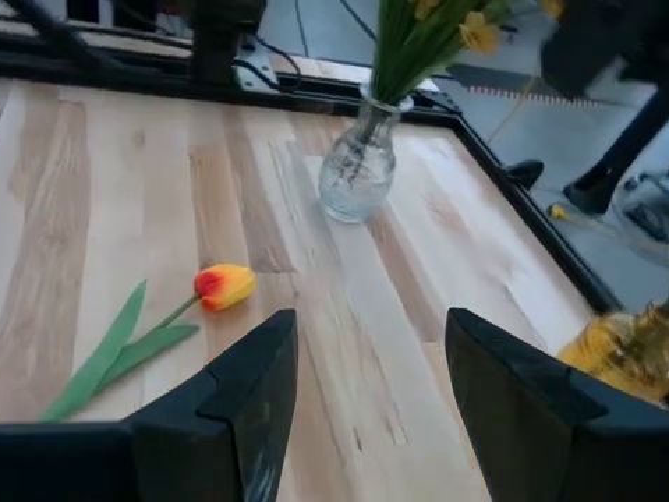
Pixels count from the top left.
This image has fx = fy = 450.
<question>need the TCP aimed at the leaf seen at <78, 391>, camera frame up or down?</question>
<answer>Down.</answer>
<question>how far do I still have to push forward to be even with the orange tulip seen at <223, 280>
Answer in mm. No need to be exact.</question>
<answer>221 millimeters.</answer>
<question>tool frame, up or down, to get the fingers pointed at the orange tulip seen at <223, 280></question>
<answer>Down.</answer>
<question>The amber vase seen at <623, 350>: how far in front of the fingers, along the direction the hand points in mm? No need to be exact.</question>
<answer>164 millimeters.</answer>
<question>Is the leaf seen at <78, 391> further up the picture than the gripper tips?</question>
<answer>Nope.</answer>
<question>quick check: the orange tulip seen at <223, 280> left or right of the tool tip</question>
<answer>Left.</answer>
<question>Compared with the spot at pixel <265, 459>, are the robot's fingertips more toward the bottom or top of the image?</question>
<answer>Top.</answer>
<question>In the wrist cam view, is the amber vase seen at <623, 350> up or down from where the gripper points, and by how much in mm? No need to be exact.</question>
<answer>Down by 113 millimeters.</answer>
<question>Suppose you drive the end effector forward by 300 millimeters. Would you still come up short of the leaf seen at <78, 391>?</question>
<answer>Nope.</answer>
